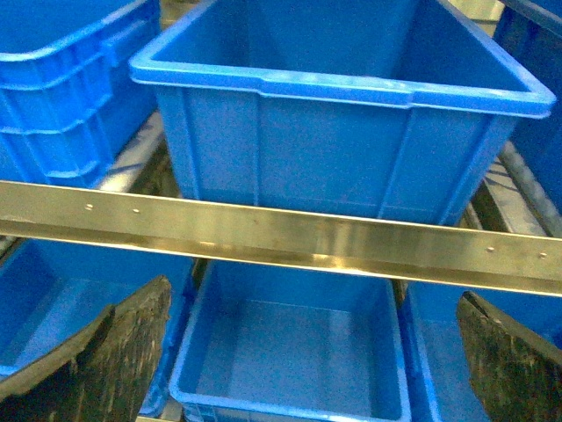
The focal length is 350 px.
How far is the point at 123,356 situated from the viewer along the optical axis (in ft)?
0.24

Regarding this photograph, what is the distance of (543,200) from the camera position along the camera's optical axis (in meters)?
0.43

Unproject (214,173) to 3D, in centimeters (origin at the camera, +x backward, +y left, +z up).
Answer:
(-36.6, 6.9, 4.4)

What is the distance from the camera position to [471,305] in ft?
0.30

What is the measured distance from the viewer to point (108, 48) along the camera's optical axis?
398 millimetres

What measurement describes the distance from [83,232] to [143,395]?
1.146ft

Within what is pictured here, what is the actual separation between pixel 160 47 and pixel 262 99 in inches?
4.50

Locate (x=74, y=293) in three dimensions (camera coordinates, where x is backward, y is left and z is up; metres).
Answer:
(-0.867, 0.515, -0.192)

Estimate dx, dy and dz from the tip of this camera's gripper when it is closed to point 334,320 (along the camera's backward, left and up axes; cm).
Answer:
(-76.9, -12.4, -23.8)

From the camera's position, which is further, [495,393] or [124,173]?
[124,173]

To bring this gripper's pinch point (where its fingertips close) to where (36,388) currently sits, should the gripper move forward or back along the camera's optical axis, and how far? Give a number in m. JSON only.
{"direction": "back", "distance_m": 0.043}

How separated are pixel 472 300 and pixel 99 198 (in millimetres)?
344

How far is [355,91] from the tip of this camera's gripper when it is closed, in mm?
219

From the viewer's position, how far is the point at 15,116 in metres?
0.34

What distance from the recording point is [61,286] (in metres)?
0.88

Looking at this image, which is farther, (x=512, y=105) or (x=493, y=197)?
(x=493, y=197)

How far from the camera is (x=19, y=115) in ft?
1.12

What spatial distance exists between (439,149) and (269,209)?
0.543ft

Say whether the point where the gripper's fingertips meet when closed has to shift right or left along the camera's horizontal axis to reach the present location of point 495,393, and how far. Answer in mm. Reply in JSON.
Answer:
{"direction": "right", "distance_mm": 43}

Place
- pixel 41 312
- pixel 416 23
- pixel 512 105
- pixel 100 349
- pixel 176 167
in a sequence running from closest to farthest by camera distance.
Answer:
pixel 100 349 < pixel 512 105 < pixel 176 167 < pixel 416 23 < pixel 41 312

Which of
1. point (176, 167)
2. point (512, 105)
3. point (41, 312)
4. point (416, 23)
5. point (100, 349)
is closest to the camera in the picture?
point (100, 349)

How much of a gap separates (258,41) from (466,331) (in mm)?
672

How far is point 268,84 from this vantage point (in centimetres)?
28.2

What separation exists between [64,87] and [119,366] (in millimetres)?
368

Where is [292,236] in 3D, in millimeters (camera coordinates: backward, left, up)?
(-343, -12, -19)

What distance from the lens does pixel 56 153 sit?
0.37m
